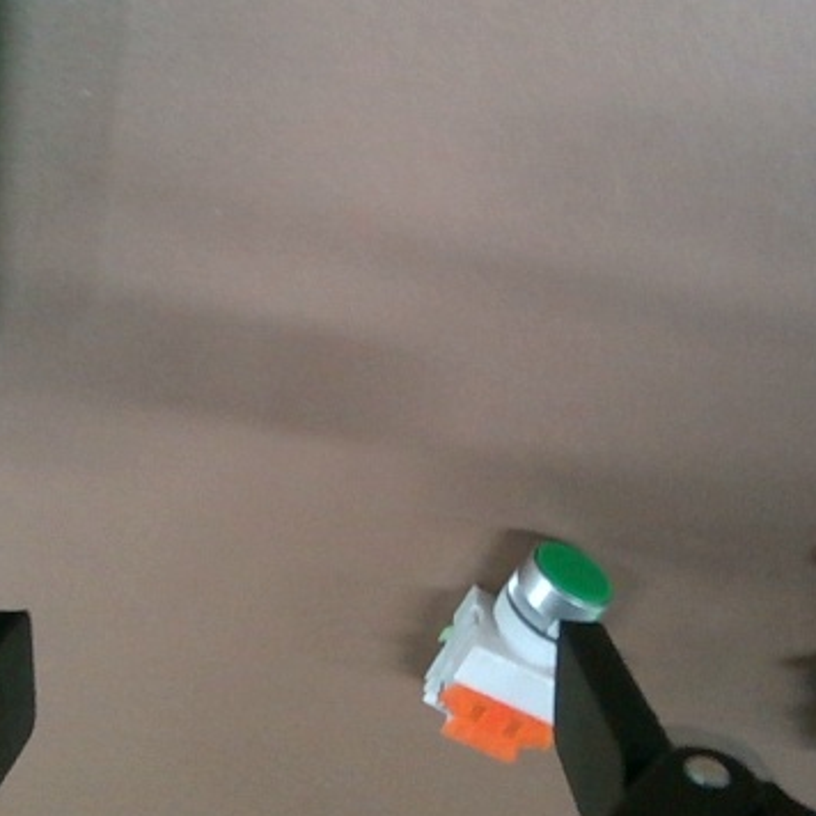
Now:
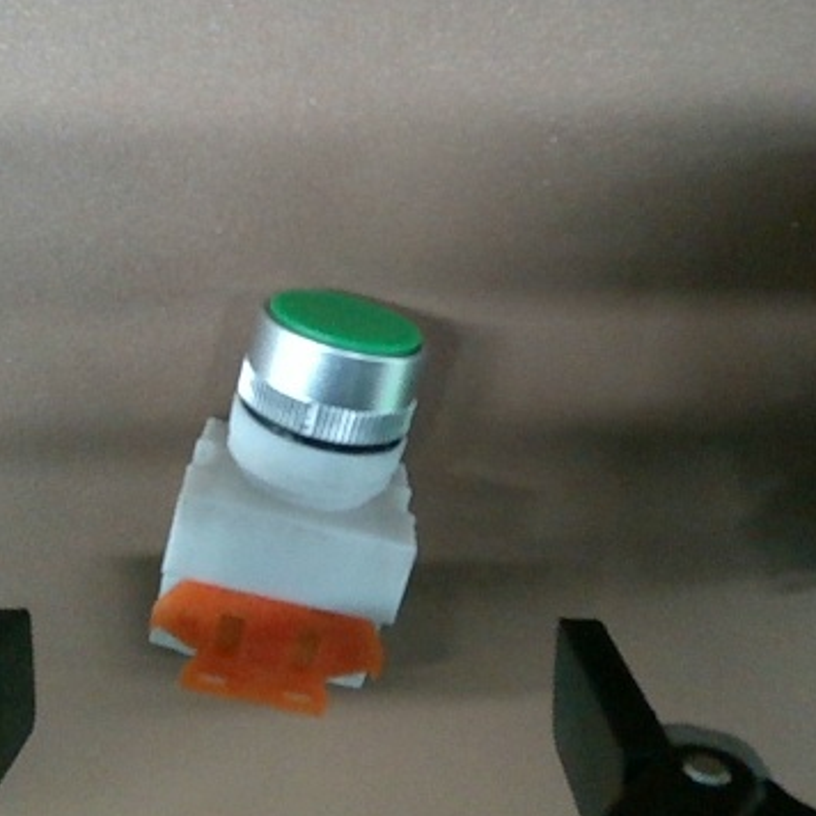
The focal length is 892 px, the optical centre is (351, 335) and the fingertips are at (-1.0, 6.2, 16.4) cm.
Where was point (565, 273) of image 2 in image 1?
[702, 562]
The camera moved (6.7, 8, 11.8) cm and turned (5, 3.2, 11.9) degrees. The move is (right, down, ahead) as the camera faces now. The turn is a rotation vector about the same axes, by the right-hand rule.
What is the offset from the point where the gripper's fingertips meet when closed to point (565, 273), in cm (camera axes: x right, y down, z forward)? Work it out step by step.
Match in image 1: (702, 562)
Lens distortion: small
With the camera's turn undone = (702, 562) rotated by (-5, -3.2, -11.9) degrees = (700, 567)
Shift in y = 567 - 273 = 294 px
Pixels from centre = 567 - 335 = 232 px
Depth = (focal length × move down - pixels from centre × move ahead) / shift = (892 × 8 - 232 × 11.8) / 294 = (7136 - 2737.6) / 294 = 4398.4 / 294 = 15.0 cm
Right of the camera = (x - centre x) × depth / focal length = (565 - 351) × 15.0 / 892 = 3.6 cm
Down from the camera = (y - centre y) × depth / focal length = (273 - 335) × 15.0 / 892 = -1.0 cm
From the fingertips = (right, down, depth) - fingertips = (3.6, -1.0, 15.0) - (-1.0, 6.2, 16.4) = (4.6, -7.2, -1.4) cm
Between the fingers? no
